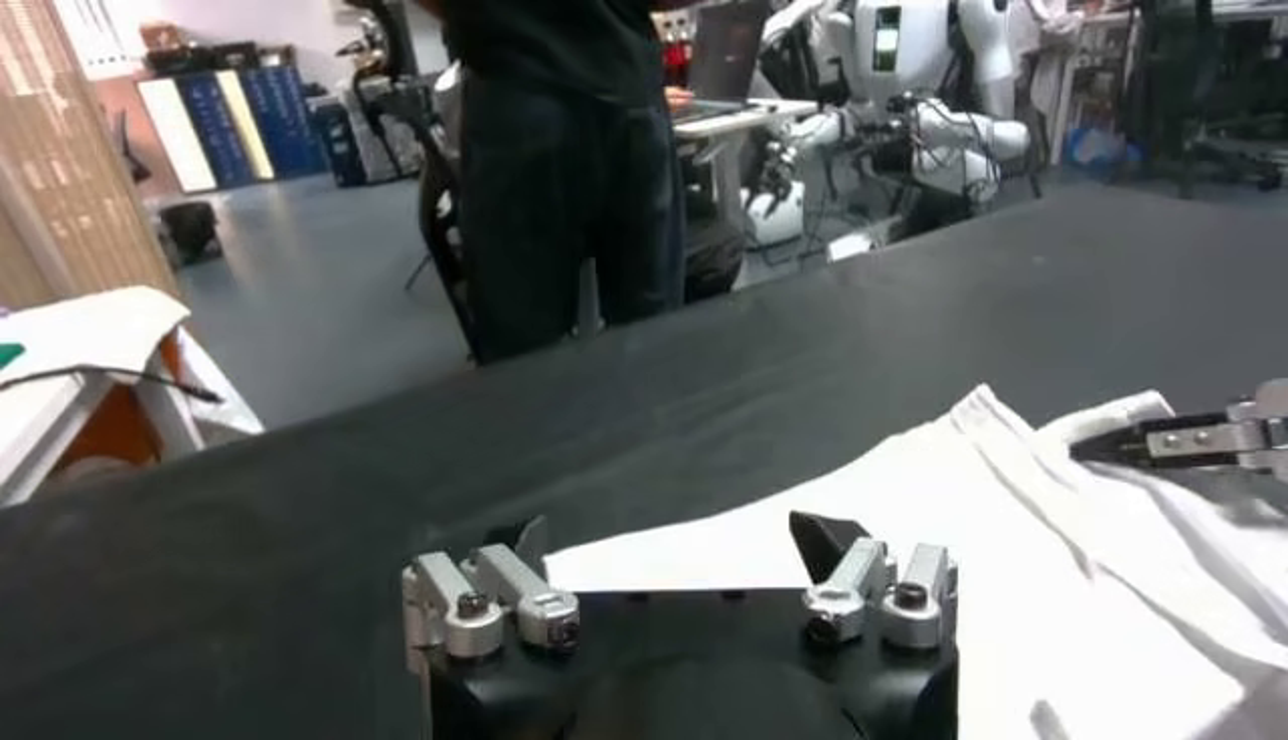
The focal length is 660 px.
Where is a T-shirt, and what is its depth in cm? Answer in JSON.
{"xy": [566, 45], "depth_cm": 95.9}
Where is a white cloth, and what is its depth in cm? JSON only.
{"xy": [1123, 616], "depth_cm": 28.5}
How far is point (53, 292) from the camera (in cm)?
164.9
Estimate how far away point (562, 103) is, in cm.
98.7
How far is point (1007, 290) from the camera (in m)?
0.58
